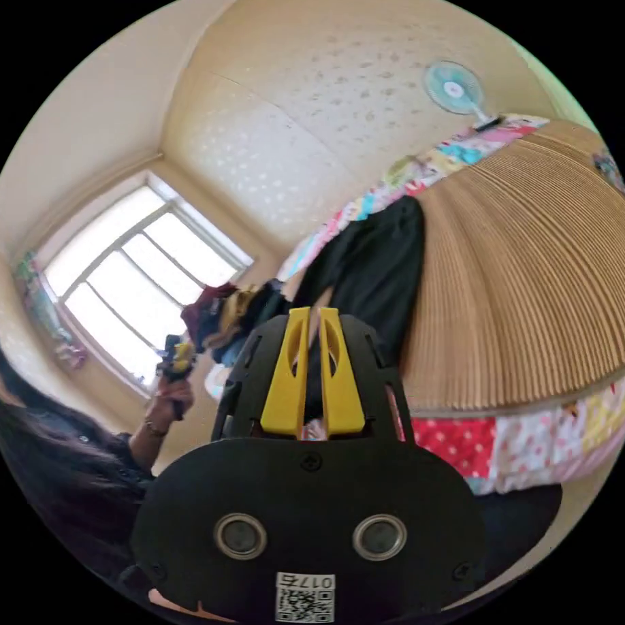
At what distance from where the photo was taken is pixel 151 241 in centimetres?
165.0

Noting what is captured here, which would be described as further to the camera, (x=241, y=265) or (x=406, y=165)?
(x=241, y=265)

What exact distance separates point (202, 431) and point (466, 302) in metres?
2.061

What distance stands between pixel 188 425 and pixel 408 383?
1.952 metres

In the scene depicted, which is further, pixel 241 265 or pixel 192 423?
pixel 241 265

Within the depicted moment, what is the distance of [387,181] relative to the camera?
1.064 metres

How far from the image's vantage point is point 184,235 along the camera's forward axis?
195.5cm

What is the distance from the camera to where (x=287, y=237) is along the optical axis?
2.151 meters

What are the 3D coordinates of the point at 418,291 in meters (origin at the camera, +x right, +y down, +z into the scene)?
(0.213, -0.044, 0.350)

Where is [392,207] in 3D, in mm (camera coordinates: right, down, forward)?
(355, -466, 732)

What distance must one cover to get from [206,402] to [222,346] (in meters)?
1.123

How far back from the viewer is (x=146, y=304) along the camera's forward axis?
1520mm

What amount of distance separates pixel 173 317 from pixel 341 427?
218.4 cm

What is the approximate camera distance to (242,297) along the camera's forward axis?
815 millimetres

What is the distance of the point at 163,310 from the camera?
5.331ft

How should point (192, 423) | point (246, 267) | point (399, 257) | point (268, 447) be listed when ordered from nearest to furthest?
1. point (268, 447)
2. point (399, 257)
3. point (192, 423)
4. point (246, 267)

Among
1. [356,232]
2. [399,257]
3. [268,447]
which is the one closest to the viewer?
[268,447]

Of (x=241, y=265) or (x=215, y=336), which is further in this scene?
(x=241, y=265)

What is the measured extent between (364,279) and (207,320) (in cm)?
65.7

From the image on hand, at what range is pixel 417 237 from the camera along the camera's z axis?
0.445m

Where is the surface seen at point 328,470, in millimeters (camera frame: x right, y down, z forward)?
(4, 43, 42)

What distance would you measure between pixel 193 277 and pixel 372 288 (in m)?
2.108

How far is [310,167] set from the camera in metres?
1.426
